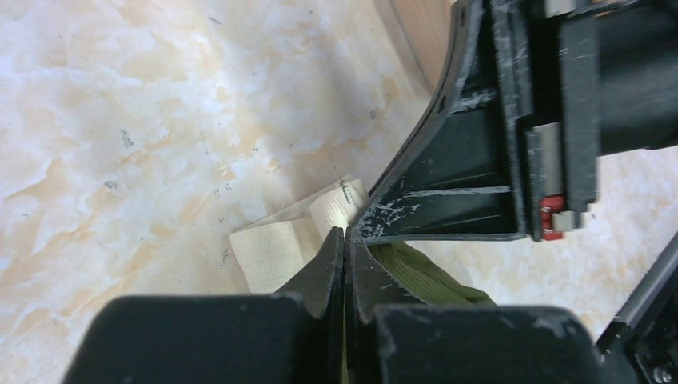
In the real scene, the spot at (232, 39) and the spot at (214, 273) are separated by 0.143 m, point to point.
The estimated depth of the spot at (182, 218) from the camera is 0.188 m.
The camera sees the spot at (404, 119) at a depth of 0.259 m.
Measured in 3D, the distance from the spot at (560, 65) to the spot at (568, 273) is 0.258 m.
The distance between the lens and the spot at (232, 39) is 0.216 m.
The spot at (214, 273) is at a depth of 0.190 m.
In this image, the depth of the spot at (560, 65) is roughly 0.110 m.
Looking through the camera, the spot at (552, 166) is about 0.128 m away.
